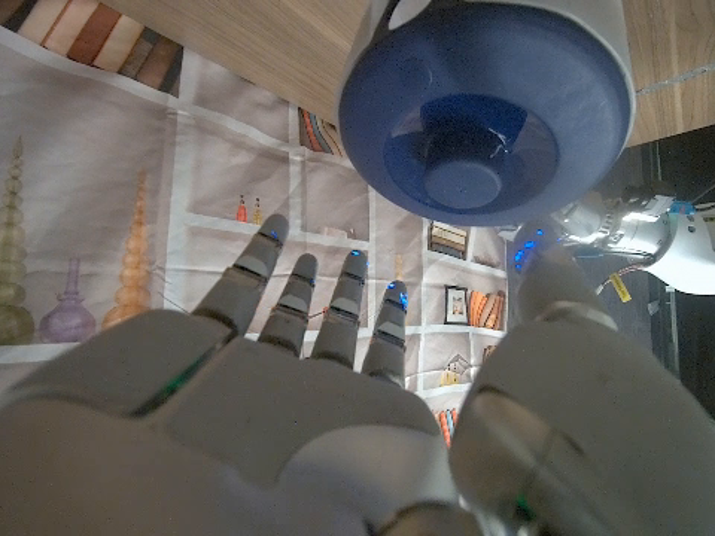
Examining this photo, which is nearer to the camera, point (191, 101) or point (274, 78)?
point (191, 101)

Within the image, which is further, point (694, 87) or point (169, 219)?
point (694, 87)

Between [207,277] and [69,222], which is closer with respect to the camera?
[69,222]

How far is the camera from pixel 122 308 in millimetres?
426

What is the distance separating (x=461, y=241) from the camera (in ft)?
2.85

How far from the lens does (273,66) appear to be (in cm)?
53.2

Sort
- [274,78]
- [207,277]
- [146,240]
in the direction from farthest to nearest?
1. [274,78]
2. [207,277]
3. [146,240]

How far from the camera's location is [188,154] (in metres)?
0.49

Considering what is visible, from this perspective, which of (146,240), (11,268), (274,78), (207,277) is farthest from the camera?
(274,78)

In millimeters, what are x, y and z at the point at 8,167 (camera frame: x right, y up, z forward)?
(-371, 98, 380)

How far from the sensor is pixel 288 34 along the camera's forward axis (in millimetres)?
473

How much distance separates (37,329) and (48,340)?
1.4 cm

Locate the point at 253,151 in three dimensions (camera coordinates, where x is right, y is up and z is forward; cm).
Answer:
(-16.8, 17.6, 56.2)

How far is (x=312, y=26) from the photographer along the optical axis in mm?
456

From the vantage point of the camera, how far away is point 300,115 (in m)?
0.64

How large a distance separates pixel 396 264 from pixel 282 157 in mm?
303

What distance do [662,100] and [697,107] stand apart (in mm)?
86

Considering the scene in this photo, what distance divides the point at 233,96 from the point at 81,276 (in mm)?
324

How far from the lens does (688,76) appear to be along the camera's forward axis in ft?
1.66

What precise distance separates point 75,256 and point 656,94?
88.6 centimetres

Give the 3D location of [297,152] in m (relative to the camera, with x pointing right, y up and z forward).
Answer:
(-0.106, 0.191, 0.612)

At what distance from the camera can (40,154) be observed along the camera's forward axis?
39.8 cm

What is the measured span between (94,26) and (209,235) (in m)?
0.27
